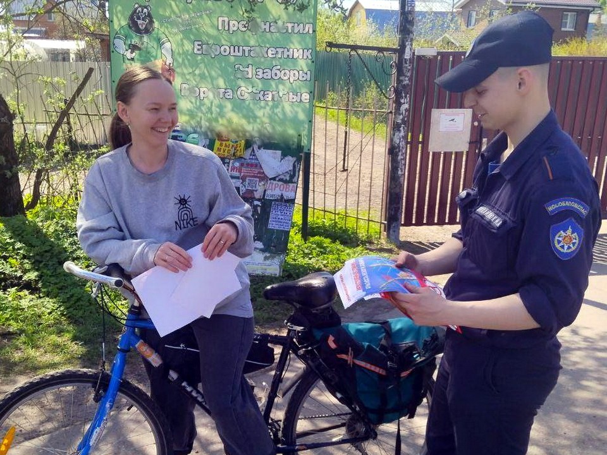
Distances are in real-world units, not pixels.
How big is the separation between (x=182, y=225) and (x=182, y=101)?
2.97 metres

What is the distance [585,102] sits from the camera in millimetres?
6770

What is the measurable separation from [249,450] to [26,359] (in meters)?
2.19

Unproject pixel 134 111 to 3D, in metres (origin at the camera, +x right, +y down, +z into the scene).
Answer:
(-0.63, -0.44, 2.20)

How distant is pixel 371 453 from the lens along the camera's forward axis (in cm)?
295

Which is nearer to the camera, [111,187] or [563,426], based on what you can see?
[111,187]

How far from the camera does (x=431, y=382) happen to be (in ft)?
8.82

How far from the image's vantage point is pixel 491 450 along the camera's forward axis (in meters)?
1.94

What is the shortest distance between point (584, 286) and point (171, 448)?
177cm

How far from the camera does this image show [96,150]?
6.90 metres

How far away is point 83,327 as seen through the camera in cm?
428

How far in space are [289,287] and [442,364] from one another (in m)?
0.70

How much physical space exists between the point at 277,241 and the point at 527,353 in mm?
3482

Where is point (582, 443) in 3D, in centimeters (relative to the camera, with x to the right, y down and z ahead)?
(152, 118, 319)

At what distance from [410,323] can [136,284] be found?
123 cm

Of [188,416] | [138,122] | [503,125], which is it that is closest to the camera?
[503,125]

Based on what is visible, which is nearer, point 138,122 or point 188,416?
point 138,122

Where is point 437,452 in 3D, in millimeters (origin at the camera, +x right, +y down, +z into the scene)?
(524, 877, 2285)

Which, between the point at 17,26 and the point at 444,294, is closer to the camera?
the point at 444,294

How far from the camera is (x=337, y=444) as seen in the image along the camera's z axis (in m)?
2.73

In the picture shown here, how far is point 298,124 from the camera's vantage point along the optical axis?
4965mm

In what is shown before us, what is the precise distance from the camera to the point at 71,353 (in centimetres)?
395

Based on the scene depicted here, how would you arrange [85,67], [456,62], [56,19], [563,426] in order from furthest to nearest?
[85,67] > [56,19] > [456,62] > [563,426]
